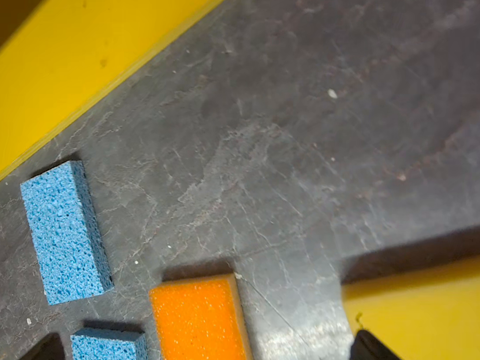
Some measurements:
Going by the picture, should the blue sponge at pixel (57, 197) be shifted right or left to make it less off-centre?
right
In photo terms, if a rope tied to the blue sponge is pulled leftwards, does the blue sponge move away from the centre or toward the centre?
away from the centre
